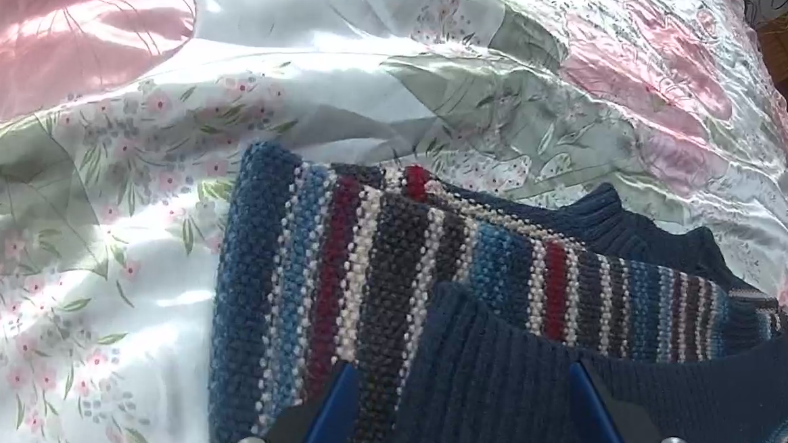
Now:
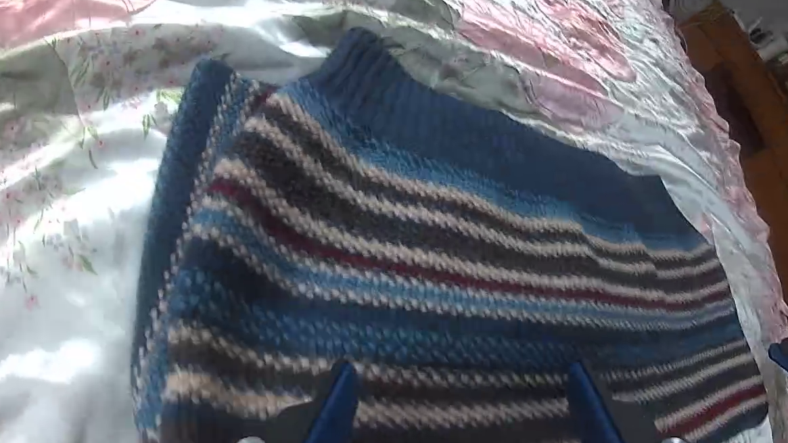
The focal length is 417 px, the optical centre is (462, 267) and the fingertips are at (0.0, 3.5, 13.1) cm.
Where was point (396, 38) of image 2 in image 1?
[510, 85]
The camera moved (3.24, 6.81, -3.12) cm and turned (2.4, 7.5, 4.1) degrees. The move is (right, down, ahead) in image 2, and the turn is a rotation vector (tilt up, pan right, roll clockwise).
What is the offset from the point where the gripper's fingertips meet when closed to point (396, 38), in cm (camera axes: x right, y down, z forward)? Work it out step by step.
In image 1: (510, 85)
Lens distortion: too large to triangulate
Estimated depth ~ 25.0 cm
Right of the camera ~ -4.5 cm
Down from the camera ~ -15.6 cm
From the fingertips = (right, down, depth) - fingertips = (-4.5, -15.6, 25.0) - (0.0, 3.5, 13.1) = (-4.5, -19.1, 11.9) cm
Between the fingers? no
